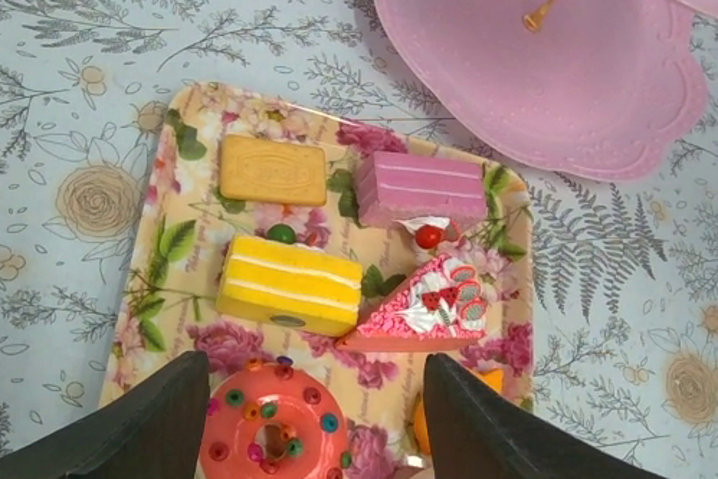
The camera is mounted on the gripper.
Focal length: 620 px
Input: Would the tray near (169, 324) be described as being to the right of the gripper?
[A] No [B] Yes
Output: A
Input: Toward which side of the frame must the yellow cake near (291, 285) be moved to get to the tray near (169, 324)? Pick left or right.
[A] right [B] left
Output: B
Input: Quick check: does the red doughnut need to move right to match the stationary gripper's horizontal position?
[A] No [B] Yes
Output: B
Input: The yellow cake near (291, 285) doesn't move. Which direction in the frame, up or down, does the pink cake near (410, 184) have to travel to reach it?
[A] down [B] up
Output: A
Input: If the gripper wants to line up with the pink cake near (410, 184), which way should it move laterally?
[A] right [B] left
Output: A
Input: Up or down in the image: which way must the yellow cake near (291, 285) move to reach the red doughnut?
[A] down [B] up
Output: A
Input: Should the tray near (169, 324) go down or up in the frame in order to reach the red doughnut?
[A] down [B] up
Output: A
